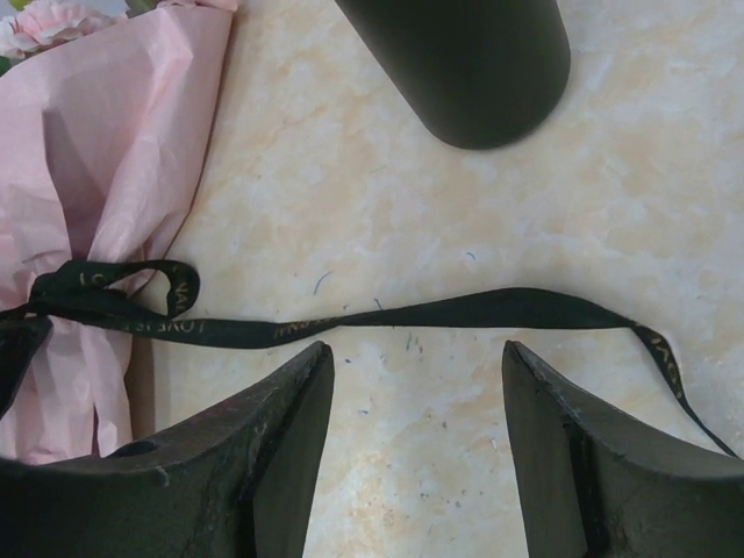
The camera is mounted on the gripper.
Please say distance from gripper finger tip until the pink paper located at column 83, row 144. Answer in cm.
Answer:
35.8 cm
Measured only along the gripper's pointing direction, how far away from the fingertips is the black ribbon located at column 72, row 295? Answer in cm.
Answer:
14.6 cm
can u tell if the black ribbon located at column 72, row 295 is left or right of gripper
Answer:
left
